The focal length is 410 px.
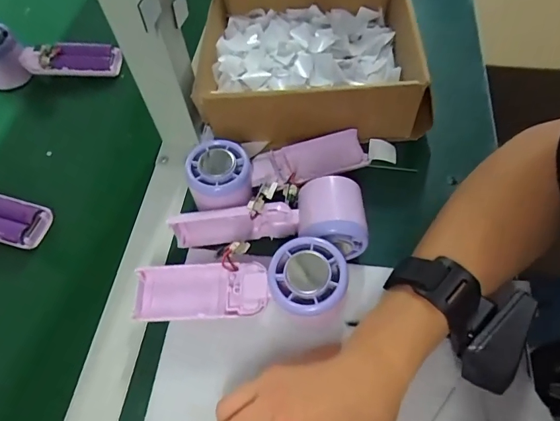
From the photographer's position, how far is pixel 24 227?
37.7 cm

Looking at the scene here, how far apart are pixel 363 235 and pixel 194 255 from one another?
14.5 cm

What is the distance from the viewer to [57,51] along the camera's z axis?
1.576 feet

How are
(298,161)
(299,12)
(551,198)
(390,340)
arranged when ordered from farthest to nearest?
(299,12)
(298,161)
(551,198)
(390,340)

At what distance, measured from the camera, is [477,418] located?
11.06 inches

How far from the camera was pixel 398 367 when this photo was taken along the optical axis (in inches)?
10.18

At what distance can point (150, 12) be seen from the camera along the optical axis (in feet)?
1.024

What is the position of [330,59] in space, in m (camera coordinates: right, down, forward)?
(0.054, -0.161, 0.443)

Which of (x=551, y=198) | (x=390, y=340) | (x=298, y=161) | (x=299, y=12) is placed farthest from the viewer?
(x=299, y=12)

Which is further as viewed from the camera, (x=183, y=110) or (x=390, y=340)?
(x=183, y=110)

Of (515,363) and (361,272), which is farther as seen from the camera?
(361,272)

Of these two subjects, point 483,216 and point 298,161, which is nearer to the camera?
point 483,216

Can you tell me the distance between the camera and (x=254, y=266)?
1.030 ft

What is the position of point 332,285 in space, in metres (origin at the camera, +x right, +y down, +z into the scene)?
(0.036, 0.051, 0.279)

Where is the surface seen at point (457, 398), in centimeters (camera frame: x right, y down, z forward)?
(12.6, 13.3, 29.0)

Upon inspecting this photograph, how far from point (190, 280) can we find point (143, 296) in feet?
0.127

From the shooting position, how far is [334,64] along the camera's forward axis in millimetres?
444

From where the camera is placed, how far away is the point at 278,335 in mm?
321

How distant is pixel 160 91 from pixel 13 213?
0.181m

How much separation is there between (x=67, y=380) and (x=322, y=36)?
1.830 feet

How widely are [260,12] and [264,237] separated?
28.4 cm

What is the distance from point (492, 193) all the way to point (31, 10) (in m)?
0.637

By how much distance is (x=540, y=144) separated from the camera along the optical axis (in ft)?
1.101
